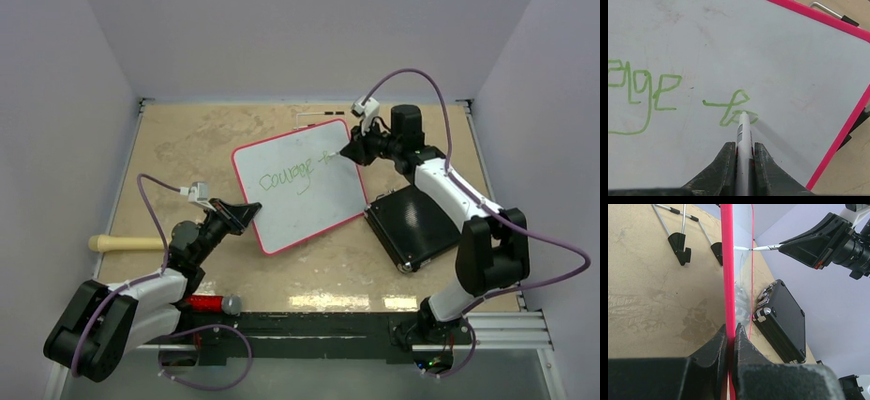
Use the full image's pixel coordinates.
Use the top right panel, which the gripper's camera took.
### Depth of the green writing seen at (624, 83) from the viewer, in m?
0.210 m

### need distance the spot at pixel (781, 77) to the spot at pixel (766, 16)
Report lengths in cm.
4.5 cm

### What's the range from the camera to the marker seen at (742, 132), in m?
0.160 m

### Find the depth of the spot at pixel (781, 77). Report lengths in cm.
18.8 cm

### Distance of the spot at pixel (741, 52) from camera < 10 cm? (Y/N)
N

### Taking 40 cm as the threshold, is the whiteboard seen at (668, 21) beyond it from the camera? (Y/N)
N

